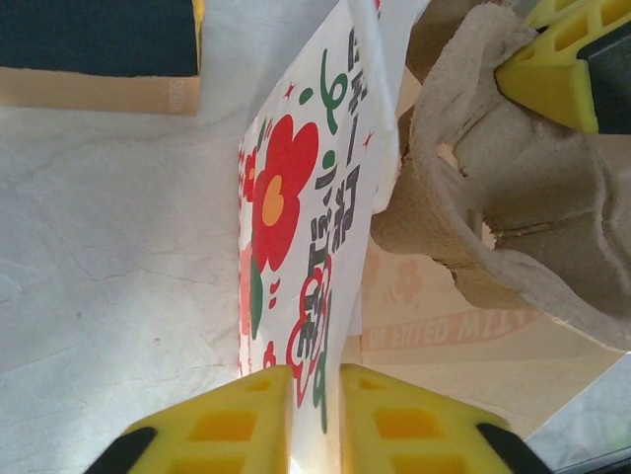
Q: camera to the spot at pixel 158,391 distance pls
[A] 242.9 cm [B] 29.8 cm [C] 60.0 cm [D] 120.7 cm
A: B
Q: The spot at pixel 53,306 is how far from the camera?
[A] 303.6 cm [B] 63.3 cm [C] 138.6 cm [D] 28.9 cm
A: D
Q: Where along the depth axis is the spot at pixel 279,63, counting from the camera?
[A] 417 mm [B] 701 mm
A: A
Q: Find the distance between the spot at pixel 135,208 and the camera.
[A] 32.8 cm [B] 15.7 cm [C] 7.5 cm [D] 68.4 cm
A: A
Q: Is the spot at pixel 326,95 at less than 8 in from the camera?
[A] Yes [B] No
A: A
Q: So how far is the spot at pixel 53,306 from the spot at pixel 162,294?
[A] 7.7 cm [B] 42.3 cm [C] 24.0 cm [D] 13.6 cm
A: A
